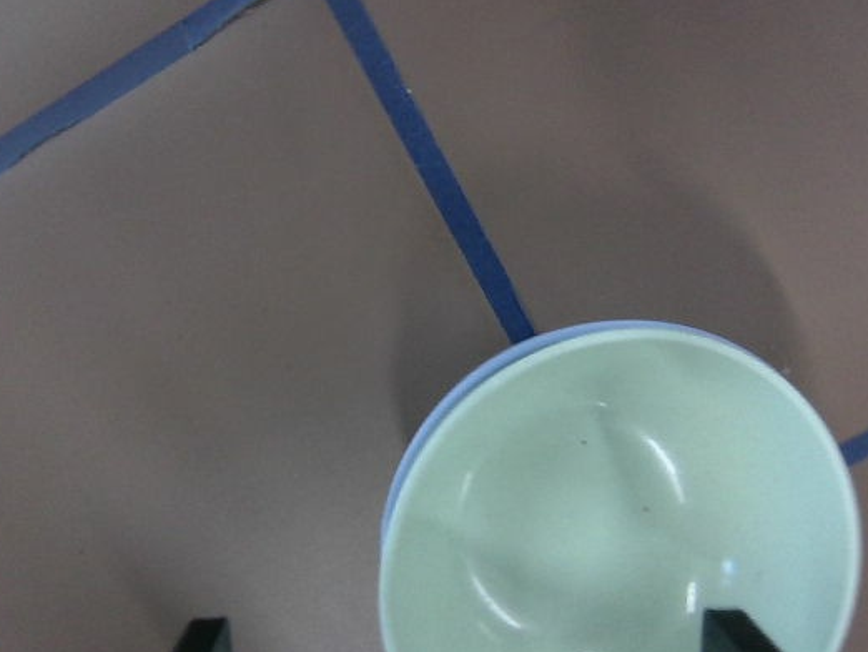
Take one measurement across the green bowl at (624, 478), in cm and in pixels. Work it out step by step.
Physical size: about 13.6 cm
Edges: (384, 538), (858, 538)
Apparent size = 858 - 384 = 474 px
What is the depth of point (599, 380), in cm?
24.9
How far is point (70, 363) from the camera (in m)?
0.27
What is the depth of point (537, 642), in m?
0.27
